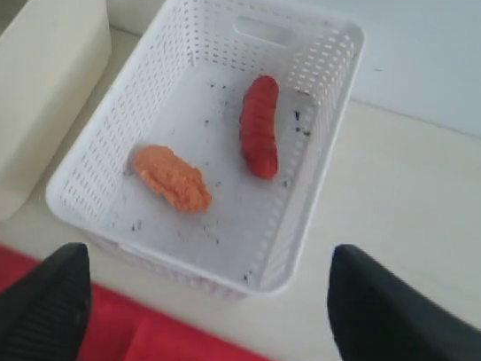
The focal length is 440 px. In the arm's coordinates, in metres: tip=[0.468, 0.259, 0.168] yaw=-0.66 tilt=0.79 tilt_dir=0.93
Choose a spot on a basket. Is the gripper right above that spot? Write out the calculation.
Basket: at (216, 35)
Where the gripper would land: (208, 325)
Error right in the image: about 0.004 m
Error up in the image: about 0.227 m
Image right, in the arm's axes = (cos(yaw), sin(yaw)) = (cos(-0.66), sin(-0.66)) = (0.790, -0.613)
Image up, in the arm's axes = (-sin(yaw), cos(yaw)) = (0.613, 0.790)
Move = error right * image right + error up * image up = 0.004 * (0.790, -0.613) + 0.227 * (0.613, 0.790) = (0.142, 0.177) m
Goal = tip + move = (0.468, 0.259) + (0.142, 0.177) = (0.610, 0.436) m
Length of the move = sqrt(0.142^2 + 0.177^2) = 0.227 m
Lined up (within 0.02 m)? 0.227 >= 0.02, so no
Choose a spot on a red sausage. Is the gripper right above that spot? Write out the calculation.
Red sausage: at (259, 100)
Where the gripper would land: (208, 325)
Error right in the image: about 0.040 m
Error up in the image: about 0.172 m
Image right, in the arm's axes = (cos(yaw), sin(yaw)) = (cos(-0.66), sin(-0.66)) = (0.790, -0.613)
Image up, in the arm's axes = (-sin(yaw), cos(yaw)) = (0.613, 0.790)
Move = error right * image right + error up * image up = 0.040 * (0.790, -0.613) + 0.172 * (0.613, 0.790) = (0.137, 0.111) m
Goal = tip + move = (0.468, 0.259) + (0.137, 0.111) = (0.605, 0.370) m
Length of the move = sqrt(0.137^2 + 0.111^2) = 0.176 m
Lined up (within 0.02 m)? 0.176 >= 0.02, so no
